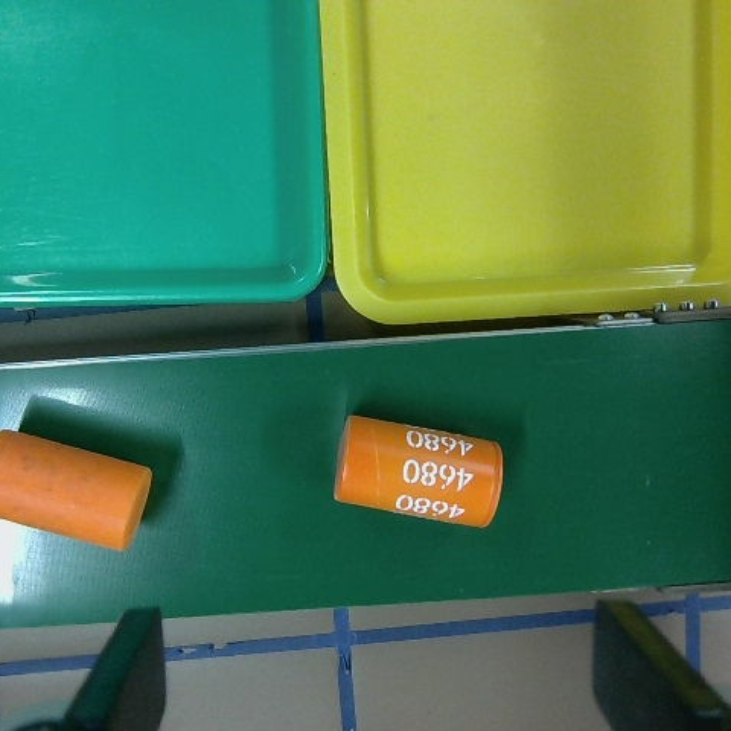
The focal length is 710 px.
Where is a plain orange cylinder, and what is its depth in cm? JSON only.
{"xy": [32, 480], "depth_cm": 37.3}
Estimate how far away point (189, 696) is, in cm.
48.4
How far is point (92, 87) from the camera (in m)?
0.432
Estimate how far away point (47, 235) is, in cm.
44.3
